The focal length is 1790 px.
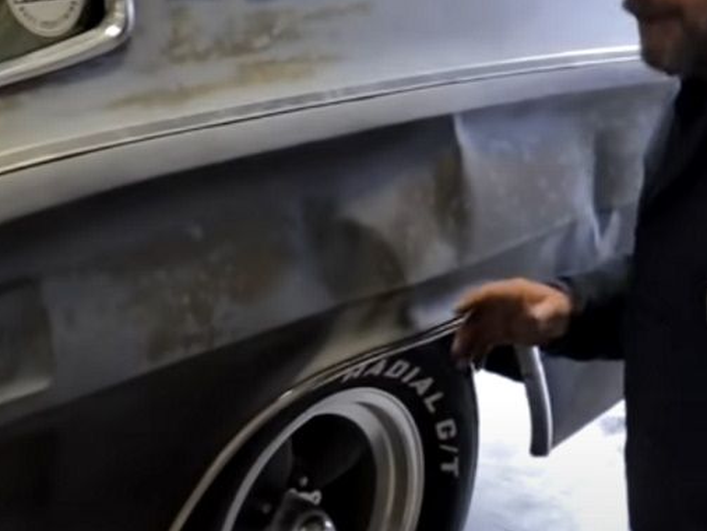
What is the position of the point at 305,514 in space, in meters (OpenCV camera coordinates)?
(-0.07, 0.36, 2.62)

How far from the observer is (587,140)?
2834mm

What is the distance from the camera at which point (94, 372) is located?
2066mm

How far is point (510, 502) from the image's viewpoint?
12.2 feet

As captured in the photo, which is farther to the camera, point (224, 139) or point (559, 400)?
point (559, 400)

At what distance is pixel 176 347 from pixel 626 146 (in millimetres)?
1036

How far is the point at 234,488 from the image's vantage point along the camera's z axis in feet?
7.69

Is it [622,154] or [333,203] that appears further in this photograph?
[622,154]

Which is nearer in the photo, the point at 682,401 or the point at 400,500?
the point at 682,401

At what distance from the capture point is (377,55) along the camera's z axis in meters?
2.51

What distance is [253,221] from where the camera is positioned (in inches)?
89.1

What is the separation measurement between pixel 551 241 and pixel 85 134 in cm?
92

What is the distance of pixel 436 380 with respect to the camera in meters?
2.66

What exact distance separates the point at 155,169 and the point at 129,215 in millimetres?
67

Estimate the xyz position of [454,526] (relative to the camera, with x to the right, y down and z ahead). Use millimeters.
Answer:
(159, 411, 2850)

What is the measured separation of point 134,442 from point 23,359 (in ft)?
0.70

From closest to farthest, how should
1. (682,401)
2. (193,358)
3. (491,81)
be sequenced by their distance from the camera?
(682,401) < (193,358) < (491,81)

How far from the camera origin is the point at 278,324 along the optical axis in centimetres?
230

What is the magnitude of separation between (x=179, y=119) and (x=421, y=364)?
62cm

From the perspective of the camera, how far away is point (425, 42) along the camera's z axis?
102 inches

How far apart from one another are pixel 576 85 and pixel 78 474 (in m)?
1.11

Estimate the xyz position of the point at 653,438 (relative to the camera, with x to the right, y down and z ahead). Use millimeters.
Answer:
(314, 180, 1896)

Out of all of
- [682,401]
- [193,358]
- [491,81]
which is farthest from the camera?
[491,81]
